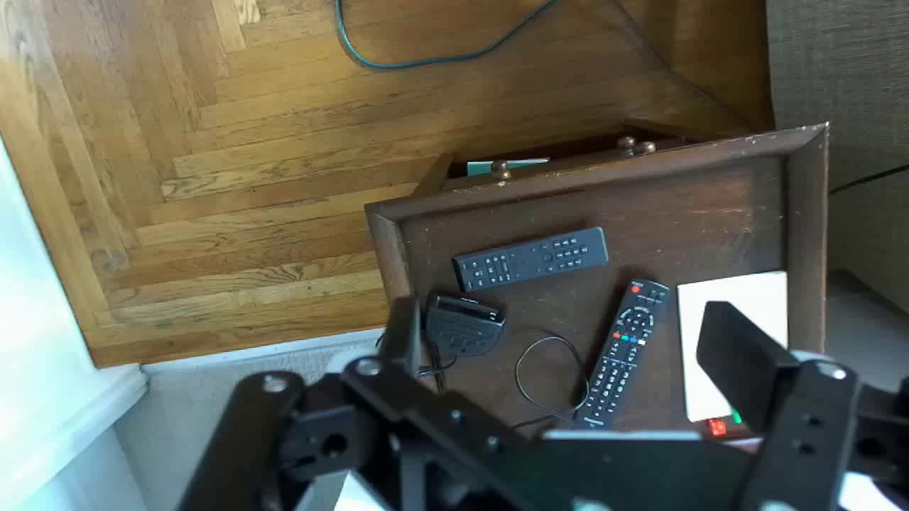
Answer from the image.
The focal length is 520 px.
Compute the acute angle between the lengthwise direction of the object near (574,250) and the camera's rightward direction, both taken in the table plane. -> Approx. 15°
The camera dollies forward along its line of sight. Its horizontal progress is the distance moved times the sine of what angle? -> Approx. 19°
